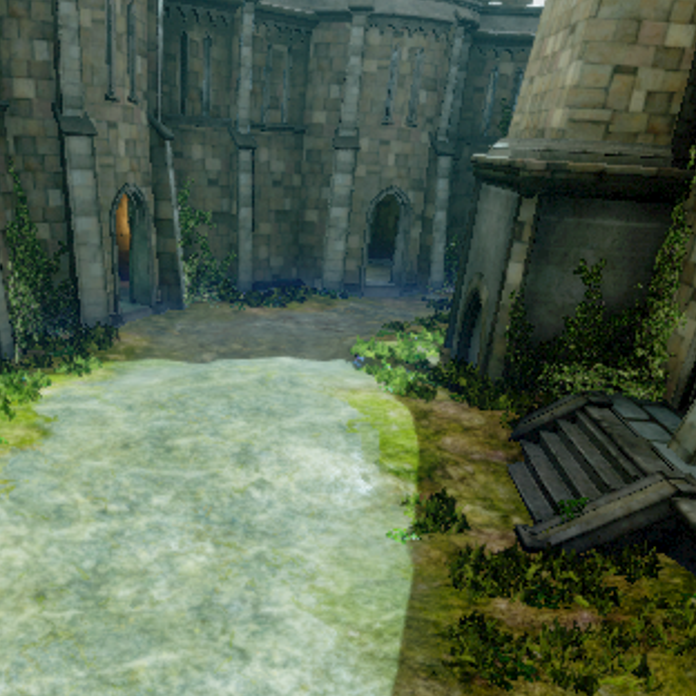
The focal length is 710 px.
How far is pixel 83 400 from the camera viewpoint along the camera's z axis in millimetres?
13966

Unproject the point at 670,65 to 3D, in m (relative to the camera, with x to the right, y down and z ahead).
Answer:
(5.81, -4.96, 15.66)

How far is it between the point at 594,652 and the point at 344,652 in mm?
3003

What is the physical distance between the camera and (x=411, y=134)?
3044cm

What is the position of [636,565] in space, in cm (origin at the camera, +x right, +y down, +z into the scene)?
(391, 305, 1002)

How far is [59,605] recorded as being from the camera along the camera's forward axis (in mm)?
7936

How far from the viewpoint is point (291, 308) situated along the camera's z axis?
85.3ft

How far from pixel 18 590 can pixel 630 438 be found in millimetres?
10053

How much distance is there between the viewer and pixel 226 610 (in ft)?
27.3

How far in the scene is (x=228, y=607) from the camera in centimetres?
839

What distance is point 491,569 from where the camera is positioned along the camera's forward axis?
992cm

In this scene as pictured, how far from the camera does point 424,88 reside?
3023 cm

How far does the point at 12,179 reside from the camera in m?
19.5

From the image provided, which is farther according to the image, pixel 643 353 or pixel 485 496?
pixel 643 353

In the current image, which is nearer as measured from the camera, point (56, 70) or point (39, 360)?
point (39, 360)

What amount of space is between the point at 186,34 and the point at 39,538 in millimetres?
20598

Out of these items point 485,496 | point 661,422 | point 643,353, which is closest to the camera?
point 485,496

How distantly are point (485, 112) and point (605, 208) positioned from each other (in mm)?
21121

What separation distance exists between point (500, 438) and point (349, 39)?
19.5 meters

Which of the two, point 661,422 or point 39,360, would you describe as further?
point 39,360

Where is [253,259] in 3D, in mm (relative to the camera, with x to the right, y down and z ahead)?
(-3866, -3208, 28941)

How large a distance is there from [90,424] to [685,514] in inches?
381

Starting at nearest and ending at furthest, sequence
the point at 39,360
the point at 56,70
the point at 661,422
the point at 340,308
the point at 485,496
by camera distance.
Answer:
1. the point at 485,496
2. the point at 661,422
3. the point at 39,360
4. the point at 56,70
5. the point at 340,308
